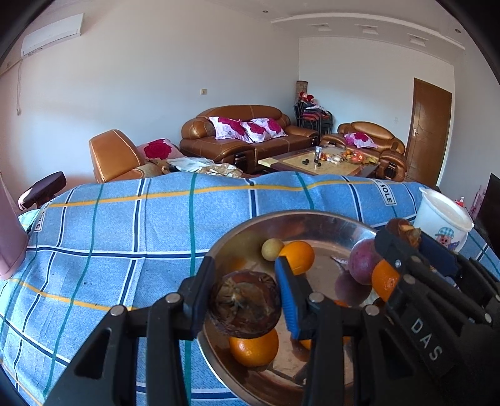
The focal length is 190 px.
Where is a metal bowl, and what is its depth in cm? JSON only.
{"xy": [332, 234], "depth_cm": 23.1}
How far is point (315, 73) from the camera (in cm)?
319.0
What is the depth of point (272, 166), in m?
1.46
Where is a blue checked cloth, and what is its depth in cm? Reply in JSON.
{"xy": [105, 245], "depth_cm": 21.4}
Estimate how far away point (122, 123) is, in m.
1.74
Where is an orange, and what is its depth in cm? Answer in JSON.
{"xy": [257, 351], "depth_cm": 10.7}
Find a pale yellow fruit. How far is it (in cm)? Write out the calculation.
Location: (271, 248)
Edge pixels: (265, 259), (277, 238)
Size in pixels = sqrt((277 - 265)**2 + (259 - 238)**2) = 24 px
True size ~ 2.6 cm
Distance from the camera = focal length * true size / size in pixels = 190 * 2.6 / 24 = 20.6 cm
